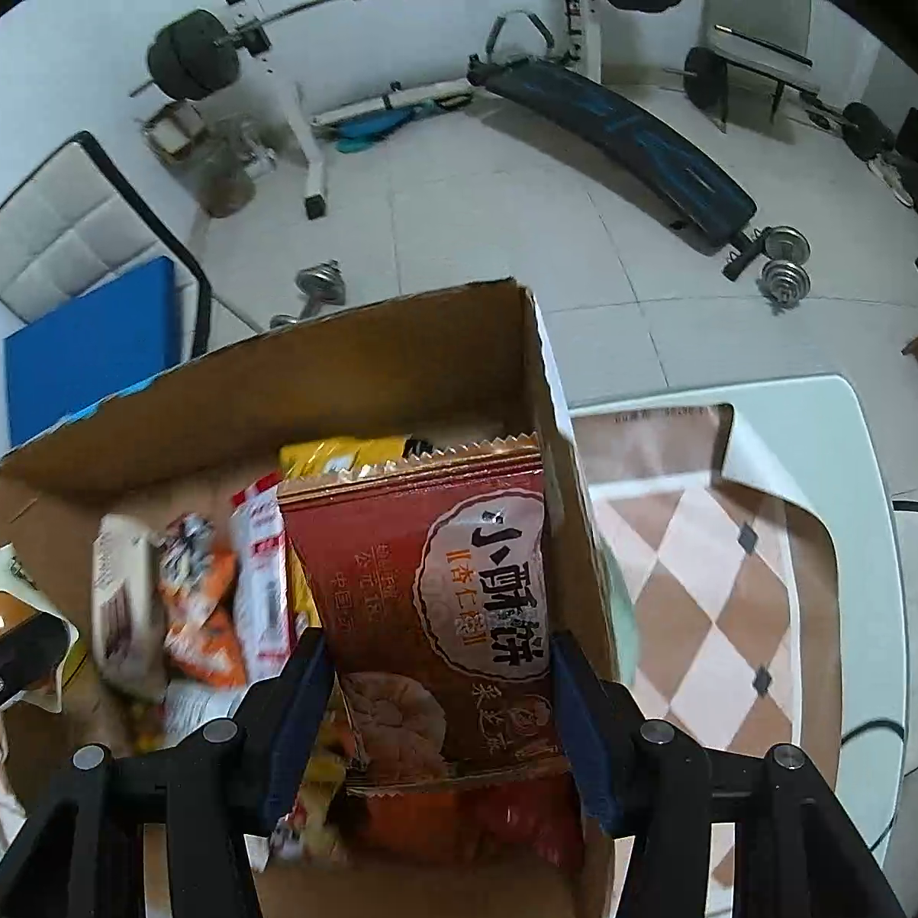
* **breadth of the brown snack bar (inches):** 2.0
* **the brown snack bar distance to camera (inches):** 3.9
